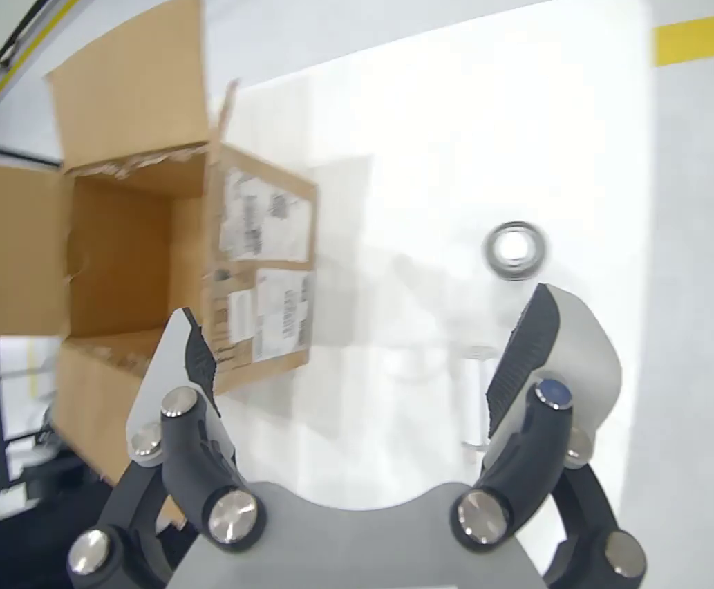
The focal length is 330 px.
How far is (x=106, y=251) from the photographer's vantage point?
50.2 cm

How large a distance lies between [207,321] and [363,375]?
0.622ft

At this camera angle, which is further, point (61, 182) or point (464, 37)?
point (61, 182)

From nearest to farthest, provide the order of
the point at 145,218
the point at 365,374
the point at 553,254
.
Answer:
the point at 553,254 < the point at 365,374 < the point at 145,218

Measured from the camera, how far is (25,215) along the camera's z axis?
1.416 feet

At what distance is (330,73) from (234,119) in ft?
0.588

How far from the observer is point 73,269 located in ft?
1.544

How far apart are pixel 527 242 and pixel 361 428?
11.71 inches

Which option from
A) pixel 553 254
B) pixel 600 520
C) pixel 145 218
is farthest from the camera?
pixel 145 218

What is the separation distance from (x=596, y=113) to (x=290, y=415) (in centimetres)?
49.1

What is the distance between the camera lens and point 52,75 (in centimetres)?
39.3

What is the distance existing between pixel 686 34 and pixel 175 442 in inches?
46.00

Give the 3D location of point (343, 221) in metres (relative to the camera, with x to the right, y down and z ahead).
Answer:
(-0.019, -0.087, 0.412)

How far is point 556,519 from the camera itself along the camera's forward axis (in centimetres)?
31.1

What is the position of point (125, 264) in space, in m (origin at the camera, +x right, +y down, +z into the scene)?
(-0.362, -0.044, 0.526)

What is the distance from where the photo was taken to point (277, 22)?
116.9 centimetres

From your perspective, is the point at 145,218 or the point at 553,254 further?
the point at 145,218

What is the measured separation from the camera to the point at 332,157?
416 millimetres

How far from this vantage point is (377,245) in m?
0.391

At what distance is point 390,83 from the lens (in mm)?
370

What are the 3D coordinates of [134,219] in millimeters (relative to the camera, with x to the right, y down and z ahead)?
(-353, -115, 526)

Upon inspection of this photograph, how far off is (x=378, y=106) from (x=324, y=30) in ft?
3.210

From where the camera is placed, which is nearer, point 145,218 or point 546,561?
point 546,561
